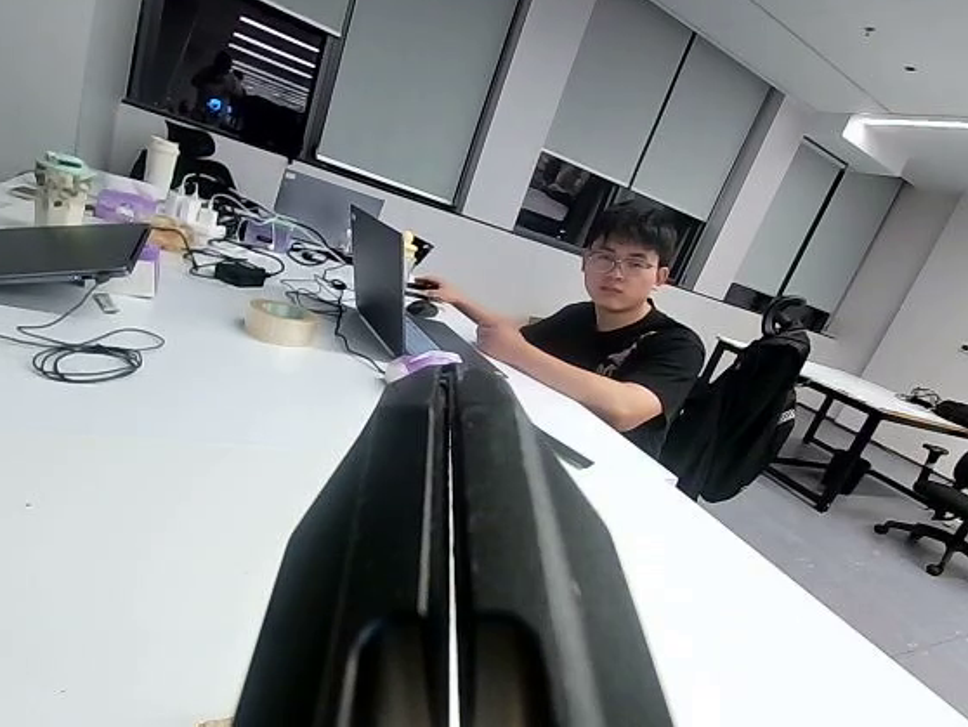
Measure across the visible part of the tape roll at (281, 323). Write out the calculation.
Real size ≈ 11.2 cm
Edge pixels: (245, 317), (317, 329)
Size in the image = sqrt((317 - 245)^2 + (329 - 317)^2) = 73 px
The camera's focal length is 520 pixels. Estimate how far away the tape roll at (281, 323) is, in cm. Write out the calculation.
Distance from the camera = focal length * real size / size in the image = 520 * 11.2 / 73 = 79.8 cm
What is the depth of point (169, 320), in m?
0.777
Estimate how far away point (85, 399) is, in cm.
52.1
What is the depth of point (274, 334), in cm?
82.2
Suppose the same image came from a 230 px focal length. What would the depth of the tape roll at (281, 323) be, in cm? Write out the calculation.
Distance from the camera = focal length * real size / size in the image = 230 * 11.2 / 73 = 35.3 cm
